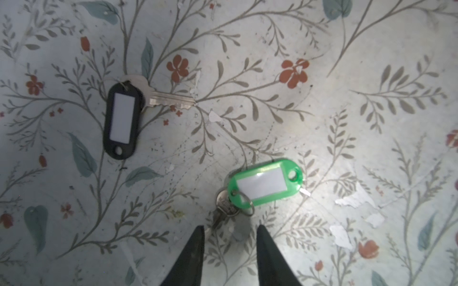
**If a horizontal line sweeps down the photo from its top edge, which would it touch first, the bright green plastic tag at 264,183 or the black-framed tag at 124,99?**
the black-framed tag

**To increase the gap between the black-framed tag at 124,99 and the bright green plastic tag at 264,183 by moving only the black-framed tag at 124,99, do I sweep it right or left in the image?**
left

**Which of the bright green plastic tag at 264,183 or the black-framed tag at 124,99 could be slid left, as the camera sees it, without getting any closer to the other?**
the black-framed tag

